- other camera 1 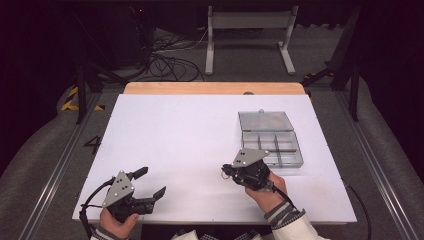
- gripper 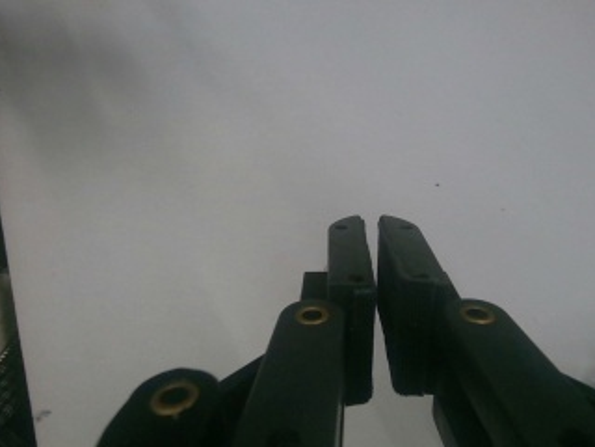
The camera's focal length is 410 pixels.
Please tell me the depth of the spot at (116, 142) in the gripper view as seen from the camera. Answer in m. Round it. approximately 0.24 m
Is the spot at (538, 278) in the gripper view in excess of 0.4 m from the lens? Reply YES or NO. NO
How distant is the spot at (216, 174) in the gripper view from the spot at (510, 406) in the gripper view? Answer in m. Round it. approximately 0.20 m
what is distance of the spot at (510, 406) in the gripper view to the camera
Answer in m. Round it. approximately 0.05 m
